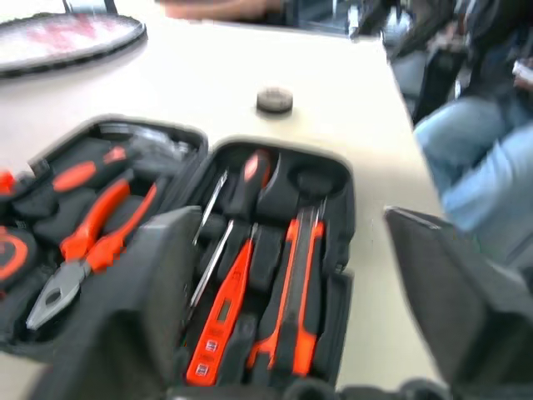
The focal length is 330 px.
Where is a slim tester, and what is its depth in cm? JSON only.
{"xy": [221, 317], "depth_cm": 20.9}
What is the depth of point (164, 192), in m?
0.284
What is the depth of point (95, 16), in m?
0.702
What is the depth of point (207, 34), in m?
0.686
